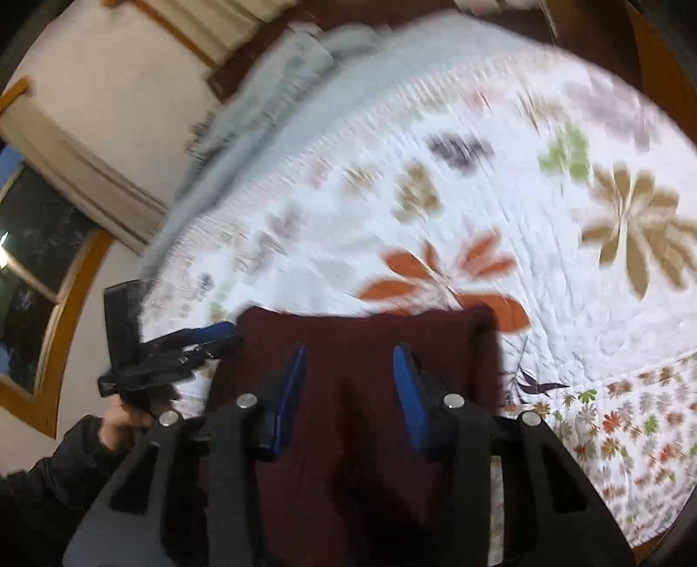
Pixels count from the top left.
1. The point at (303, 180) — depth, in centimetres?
52.5 cm
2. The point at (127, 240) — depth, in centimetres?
123.6 cm
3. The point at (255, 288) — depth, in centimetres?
41.1 cm
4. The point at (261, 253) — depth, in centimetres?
46.8 cm
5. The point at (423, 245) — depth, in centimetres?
23.8 cm
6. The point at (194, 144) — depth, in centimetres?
174.0 cm
